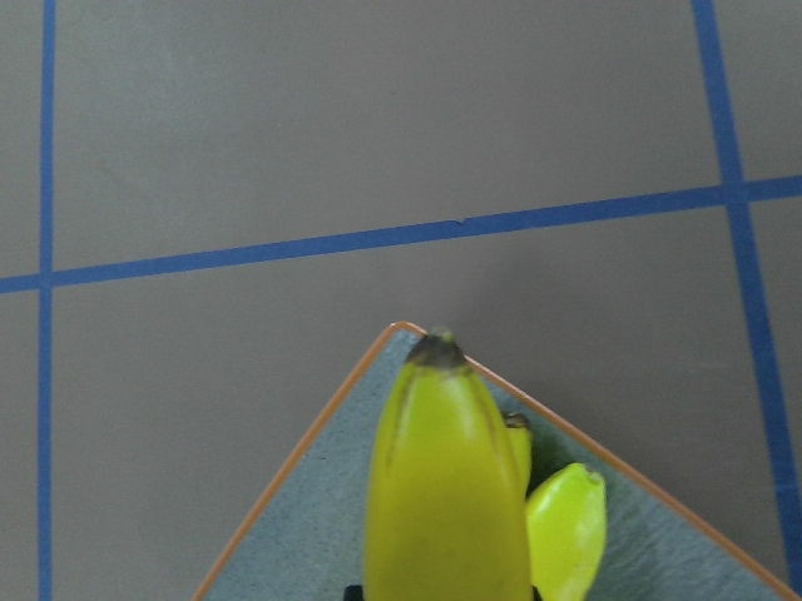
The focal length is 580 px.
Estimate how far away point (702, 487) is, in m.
0.273
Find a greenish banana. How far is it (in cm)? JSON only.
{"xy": [444, 516], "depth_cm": 16.5}
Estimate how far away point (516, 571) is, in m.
0.168
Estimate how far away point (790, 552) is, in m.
0.261
